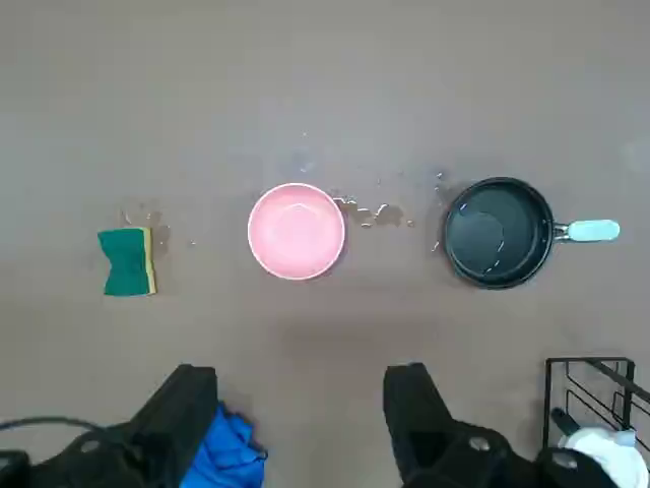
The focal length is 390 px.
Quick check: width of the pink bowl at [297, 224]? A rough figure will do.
14 cm
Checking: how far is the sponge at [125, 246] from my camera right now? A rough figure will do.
58 cm
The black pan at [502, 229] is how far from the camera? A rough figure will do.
59 cm
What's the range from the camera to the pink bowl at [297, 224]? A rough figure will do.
59 cm
